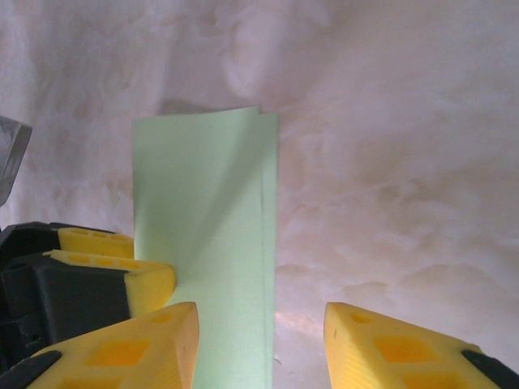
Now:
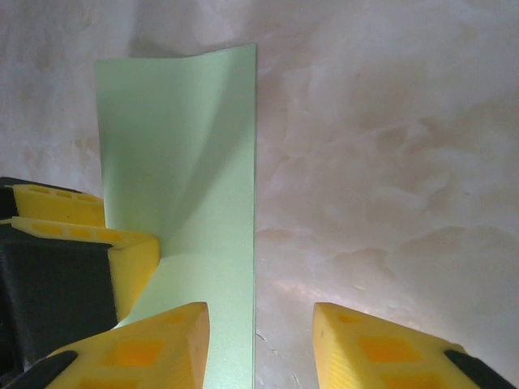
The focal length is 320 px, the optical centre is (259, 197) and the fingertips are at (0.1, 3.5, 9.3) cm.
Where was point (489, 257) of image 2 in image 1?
[469, 289]
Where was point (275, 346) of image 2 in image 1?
[292, 369]
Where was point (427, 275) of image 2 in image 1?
[422, 303]
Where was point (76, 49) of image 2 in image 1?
[114, 106]
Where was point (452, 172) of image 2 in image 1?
[437, 220]
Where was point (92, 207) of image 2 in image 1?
[123, 245]
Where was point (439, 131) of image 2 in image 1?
[426, 189]
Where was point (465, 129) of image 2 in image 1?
[445, 188]
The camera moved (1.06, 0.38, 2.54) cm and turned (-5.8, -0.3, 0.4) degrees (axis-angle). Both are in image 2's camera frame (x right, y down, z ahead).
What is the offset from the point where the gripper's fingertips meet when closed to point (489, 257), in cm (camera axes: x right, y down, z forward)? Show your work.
Match in image 1: (469, 289)
Lens distortion: small
With the camera's turn undone = (469, 289) rotated by (5.8, 0.3, -0.4) degrees = (467, 254)
Shift in x = 467 - 489 = -22 px
Pixels from centre = 467 - 259 = 208 px
Depth = (focal length * move right - pixels from centre * move ahead) / shift = (320 * 1.06 - 208 * 2.54) / (-22) = (339.2 - 528.32) / (-22) = -189.12 / (-22) = 8.6 cm
Right of the camera = (x - centre x) * depth / focal length = (489 - 259) * 8.6 / 320 = 6.2 cm
Down from the camera = (y - centre y) * depth / focal length = (257 - 197) * 8.6 / 320 = 1.6 cm
From the fingertips = (right, down, depth) - fingertips = (6.2, 1.6, 8.6) - (0.1, 3.5, 9.3) = (6.1, -1.9, -0.7) cm
Is that point where the fingertips would close? no
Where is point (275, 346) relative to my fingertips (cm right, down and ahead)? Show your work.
Match in image 1: (292, 369)
Lens distortion: small
With the camera's turn undone = (292, 369) rotated by (5.8, 0.3, -0.4) degrees = (293, 329)
Shift in x = 293 - 275 = 18 px
Pixels from centre = 293 - 259 = 34 px
Depth = (focal length * move right - pixels from centre * move ahead) / shift = (320 * 1.06 - 34 * 2.54) / 18 = (339.2 - 86.36) / 18 = 252.84 / 18 = 14.0 cm
Right of the camera = (x - centre x) * depth / focal length = (275 - 259) * 14.0 / 320 = 0.7 cm
Down from the camera = (y - centre y) * depth / focal length = (346 - 197) * 14.0 / 320 = 6.5 cm
From the fingertips = (right, down, depth) - fingertips = (0.7, 6.5, 14.0) - (0.1, 3.5, 9.3) = (0.6, 3.0, 4.7) cm
Is that point where the fingertips would close? no
